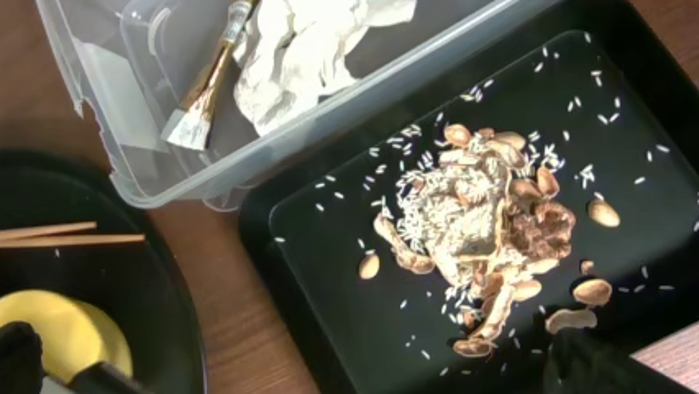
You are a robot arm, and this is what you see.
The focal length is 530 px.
Input: is there a crumpled white paper napkin here
True or false?
Output: true
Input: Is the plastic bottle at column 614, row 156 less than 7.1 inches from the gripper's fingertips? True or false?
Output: not in the image
